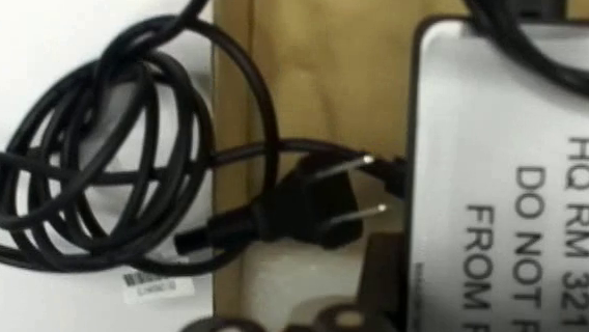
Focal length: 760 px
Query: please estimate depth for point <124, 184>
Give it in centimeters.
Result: 26.4cm
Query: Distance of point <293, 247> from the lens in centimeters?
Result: 28.1cm
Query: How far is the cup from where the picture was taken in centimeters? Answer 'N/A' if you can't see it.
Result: N/A
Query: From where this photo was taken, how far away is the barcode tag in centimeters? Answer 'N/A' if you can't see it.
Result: 29.0cm
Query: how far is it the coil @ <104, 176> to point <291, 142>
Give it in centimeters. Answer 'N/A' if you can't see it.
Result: 6.3cm
